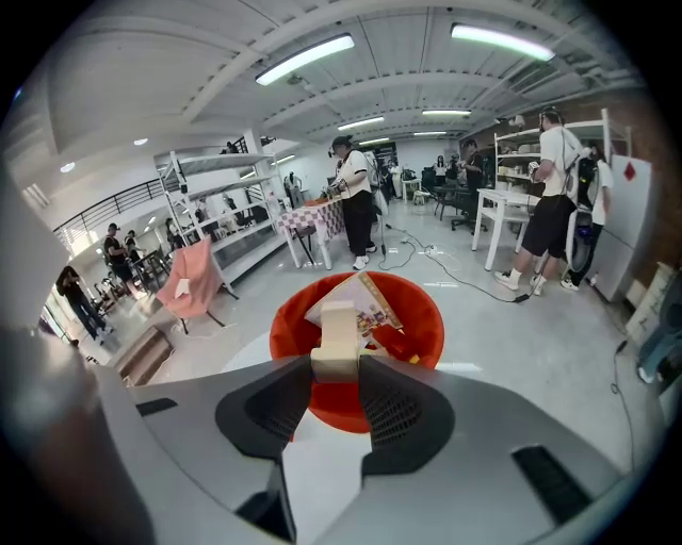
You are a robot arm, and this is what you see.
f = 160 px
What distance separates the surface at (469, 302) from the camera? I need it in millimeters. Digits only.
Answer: 1063
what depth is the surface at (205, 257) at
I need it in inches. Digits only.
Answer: 53.8
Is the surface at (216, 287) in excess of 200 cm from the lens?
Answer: no
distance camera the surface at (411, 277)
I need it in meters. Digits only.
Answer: 1.493
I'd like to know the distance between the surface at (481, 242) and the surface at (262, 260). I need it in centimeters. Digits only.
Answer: 347.8
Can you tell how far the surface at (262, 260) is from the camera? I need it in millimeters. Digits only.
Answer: 2693
